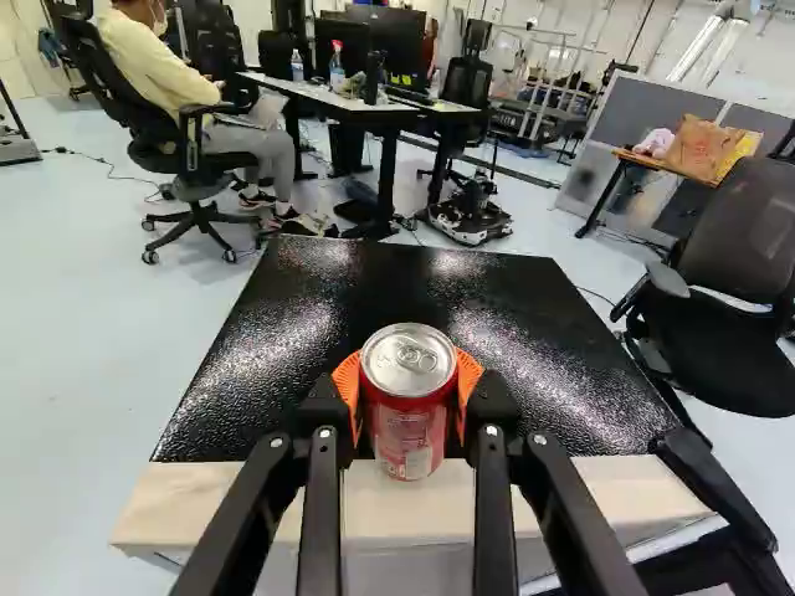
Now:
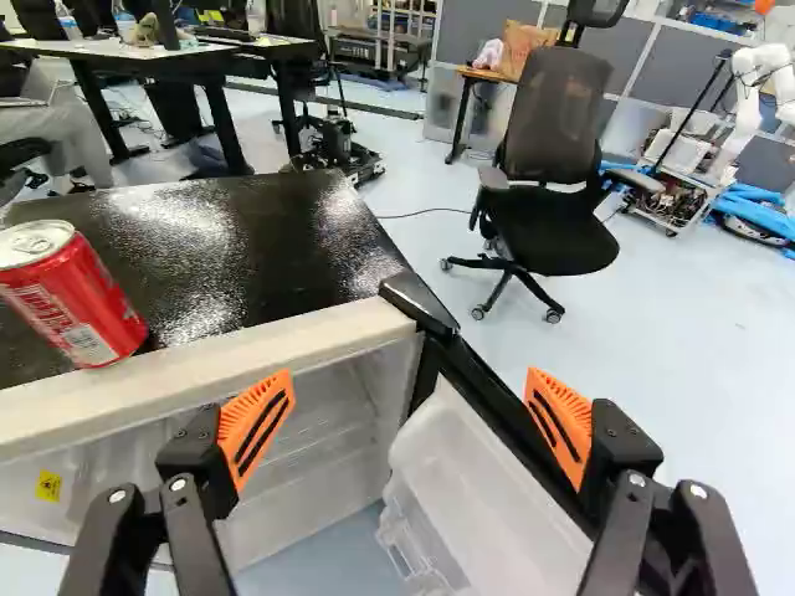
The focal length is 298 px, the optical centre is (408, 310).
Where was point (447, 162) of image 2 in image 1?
[578, 235]
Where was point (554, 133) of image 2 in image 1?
[748, 245]
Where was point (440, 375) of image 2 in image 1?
[724, 585]
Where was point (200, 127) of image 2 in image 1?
[359, 165]
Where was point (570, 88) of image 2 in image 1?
[774, 204]
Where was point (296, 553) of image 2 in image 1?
out of view
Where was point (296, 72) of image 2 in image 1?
[454, 134]
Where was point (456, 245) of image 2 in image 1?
hidden
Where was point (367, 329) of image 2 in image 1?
[657, 506]
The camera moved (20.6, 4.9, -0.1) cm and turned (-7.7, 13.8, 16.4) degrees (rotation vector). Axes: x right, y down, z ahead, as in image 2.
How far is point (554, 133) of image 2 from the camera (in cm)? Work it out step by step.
Match in image 1: (748, 245)
Lens distortion: too large to triangulate
Depth ≈ 117.3 cm
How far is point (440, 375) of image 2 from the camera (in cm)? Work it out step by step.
Match in image 1: (724, 585)
Lens distortion: too large to triangulate
Depth ≈ 30.4 cm
